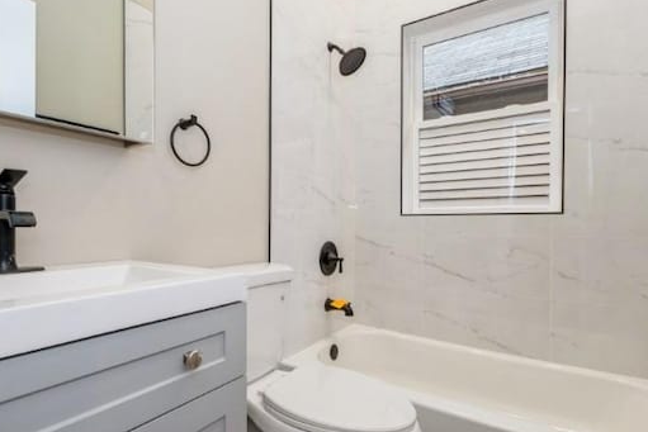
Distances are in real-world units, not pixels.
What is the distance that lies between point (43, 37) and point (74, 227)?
490 mm

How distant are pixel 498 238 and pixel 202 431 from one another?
1.60 meters

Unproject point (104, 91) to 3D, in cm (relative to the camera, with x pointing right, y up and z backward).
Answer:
(-64, 36, -104)

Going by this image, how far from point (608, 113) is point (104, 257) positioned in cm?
202

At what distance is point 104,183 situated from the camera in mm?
1034

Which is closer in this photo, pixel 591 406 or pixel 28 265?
pixel 28 265

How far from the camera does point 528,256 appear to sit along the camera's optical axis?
1779mm

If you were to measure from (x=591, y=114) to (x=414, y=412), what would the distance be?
1481mm

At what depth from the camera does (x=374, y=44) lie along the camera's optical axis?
2212 mm

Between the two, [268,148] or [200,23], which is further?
[268,148]

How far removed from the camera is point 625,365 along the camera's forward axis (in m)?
1.60

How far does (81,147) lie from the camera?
99cm

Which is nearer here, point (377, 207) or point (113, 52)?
point (113, 52)

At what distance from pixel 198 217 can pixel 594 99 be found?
174 cm

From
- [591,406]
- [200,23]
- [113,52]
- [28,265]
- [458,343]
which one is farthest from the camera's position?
[458,343]

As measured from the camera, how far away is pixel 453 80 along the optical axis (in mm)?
2080

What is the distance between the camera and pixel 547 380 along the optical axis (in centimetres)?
168

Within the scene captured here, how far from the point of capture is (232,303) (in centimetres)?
81

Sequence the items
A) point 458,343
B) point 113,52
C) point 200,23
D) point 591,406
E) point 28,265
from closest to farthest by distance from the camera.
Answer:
point 28,265 → point 113,52 → point 200,23 → point 591,406 → point 458,343

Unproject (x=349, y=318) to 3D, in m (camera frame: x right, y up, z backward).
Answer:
(0.15, -0.63, -2.21)

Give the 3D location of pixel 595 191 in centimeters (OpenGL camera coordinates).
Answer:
(117, 10, -166)

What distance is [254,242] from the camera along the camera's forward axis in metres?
1.56

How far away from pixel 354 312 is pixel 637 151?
154 centimetres
